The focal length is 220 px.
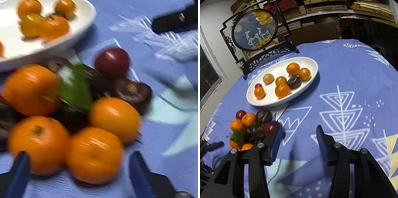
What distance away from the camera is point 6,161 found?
0.162m

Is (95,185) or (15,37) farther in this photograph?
(15,37)

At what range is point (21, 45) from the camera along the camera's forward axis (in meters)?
0.296

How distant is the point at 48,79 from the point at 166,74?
0.478 ft

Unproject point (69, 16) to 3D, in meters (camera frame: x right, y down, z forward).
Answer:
(-0.047, -0.137, 0.337)

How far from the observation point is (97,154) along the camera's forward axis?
0.134 meters

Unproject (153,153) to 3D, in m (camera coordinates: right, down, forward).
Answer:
(0.043, 0.043, 0.163)

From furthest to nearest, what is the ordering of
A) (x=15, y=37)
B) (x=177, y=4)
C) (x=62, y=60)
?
(x=177, y=4)
(x=15, y=37)
(x=62, y=60)

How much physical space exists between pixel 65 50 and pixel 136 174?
0.222 metres

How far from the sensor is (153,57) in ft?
0.882

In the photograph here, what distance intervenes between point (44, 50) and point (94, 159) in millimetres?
148

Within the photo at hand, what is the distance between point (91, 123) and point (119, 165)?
40mm

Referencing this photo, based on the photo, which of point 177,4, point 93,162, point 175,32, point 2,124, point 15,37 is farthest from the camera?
point 177,4

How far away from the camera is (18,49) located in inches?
11.22

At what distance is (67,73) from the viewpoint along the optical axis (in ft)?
0.503

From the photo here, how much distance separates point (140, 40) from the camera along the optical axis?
11.89 inches

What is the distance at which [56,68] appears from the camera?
0.724 ft

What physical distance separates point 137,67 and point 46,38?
12.3 cm

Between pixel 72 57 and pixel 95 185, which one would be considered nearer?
pixel 95 185

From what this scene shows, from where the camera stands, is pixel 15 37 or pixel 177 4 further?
pixel 177 4

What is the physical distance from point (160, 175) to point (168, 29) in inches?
5.78

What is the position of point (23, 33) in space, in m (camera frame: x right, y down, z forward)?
(-0.108, -0.096, 0.290)

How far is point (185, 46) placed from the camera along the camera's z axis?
28.7cm
